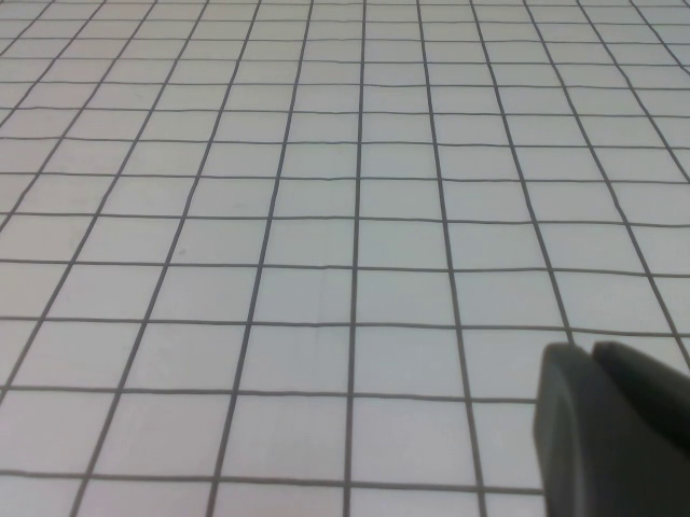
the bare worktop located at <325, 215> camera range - 35.4 cm.
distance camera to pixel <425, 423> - 25.5 cm.
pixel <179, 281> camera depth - 31.8 cm.
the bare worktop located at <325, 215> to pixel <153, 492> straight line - 17.1 cm.
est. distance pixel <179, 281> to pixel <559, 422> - 24.1 cm.
